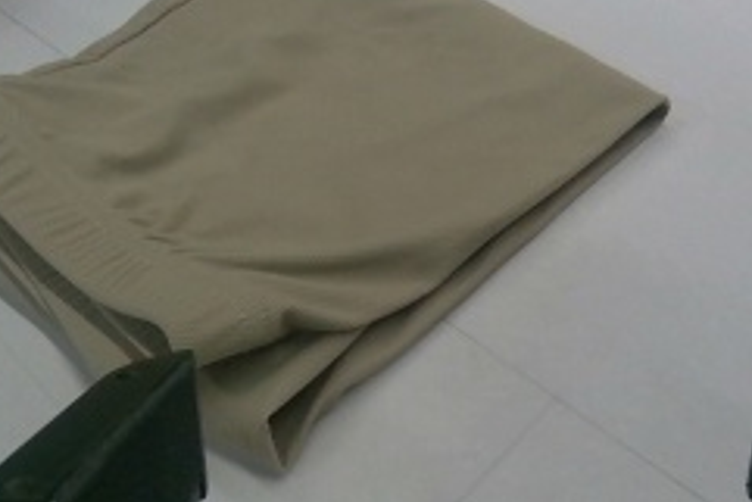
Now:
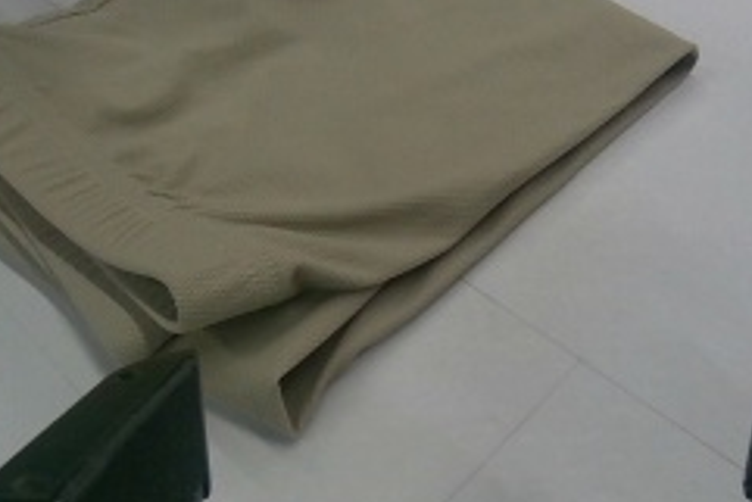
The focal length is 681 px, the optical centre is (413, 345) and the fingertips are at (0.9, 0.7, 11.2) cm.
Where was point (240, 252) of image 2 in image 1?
[232, 295]
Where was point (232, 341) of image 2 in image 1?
[225, 380]
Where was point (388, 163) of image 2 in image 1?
[374, 209]
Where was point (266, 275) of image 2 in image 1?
[257, 318]
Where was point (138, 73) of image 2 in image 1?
[137, 121]
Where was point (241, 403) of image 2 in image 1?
[233, 440]
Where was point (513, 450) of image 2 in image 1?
[490, 485]
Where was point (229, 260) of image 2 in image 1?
[221, 303]
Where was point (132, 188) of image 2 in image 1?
[130, 232]
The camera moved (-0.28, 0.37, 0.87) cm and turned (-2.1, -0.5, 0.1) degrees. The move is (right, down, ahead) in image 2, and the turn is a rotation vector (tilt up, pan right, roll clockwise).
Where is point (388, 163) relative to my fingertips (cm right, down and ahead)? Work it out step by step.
Match in image 1: (374, 209)
Lens distortion: small
Without the rotation = (374, 209) rotated by (2.1, 0.5, -0.1) degrees = (379, 183)
Shift in y = 183 − 163 = 20 px
Pixels from centre = 183 − 345 = -162 px
Depth = (focal length × move down − pixels from centre × move ahead) ÷ shift = (681 × 0.37 − (-162) × 0.87) ÷ 20 = (251.97 − (-140.94)) ÷ 20 = 392.91 ÷ 20 = 19.6 cm
Right of the camera = (x − centre x) × depth ÷ focal length = (388 − 413) × 19.6 ÷ 681 = -0.7 cm
Down from the camera = (y − centre y) × depth ÷ focal length = (163 − 345) × 19.6 ÷ 681 = -5.2 cm
From the fingertips = (right, down, depth) − fingertips = (-0.7, -5.2, 19.6) − (0.9, 0.7, 11.2) = (-1.6, -5.9, 8.4) cm
Between the fingers? no
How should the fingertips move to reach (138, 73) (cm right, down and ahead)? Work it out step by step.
Match in image 1: (137, 121)
Lens distortion: small, but there's too little parallax to triangulate reliably
Depth by eye ≈ 21.6 cm
Right of the camera = (x − centre x) × depth ÷ focal length = (138 − 413) × 21.6 ÷ 681 = -8.7 cm
Down from the camera = (y − centre y) × depth ÷ focal length = (73 − 345) × 21.6 ÷ 681 = -8.6 cm
From the fingertips = (right, down, depth) − fingertips = (-8.7, -8.6, 21.6) − (0.9, 0.7, 11.2) = (-9.6, -9.3, 10.4) cm
Between the fingers? no
